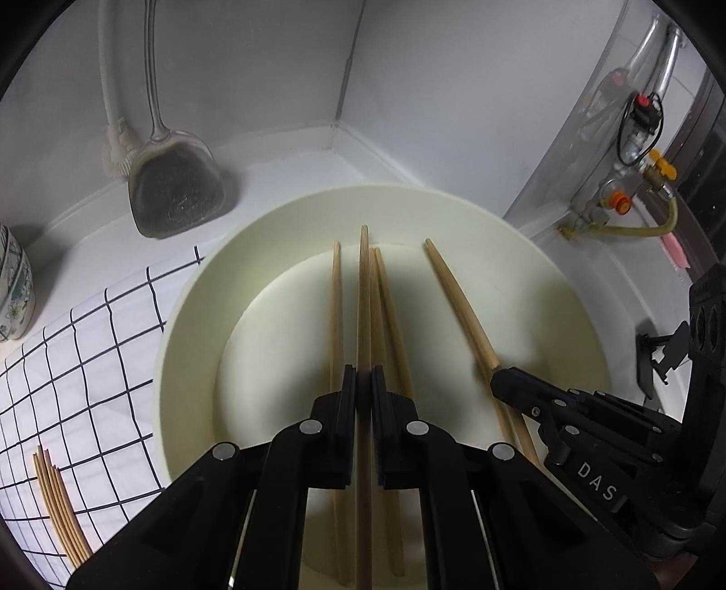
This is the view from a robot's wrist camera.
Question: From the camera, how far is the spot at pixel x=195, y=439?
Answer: About 10.6 cm

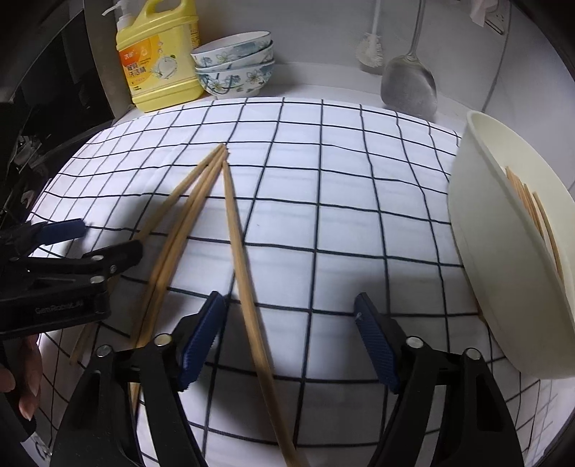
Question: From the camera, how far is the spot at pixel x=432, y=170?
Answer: About 18.8 cm

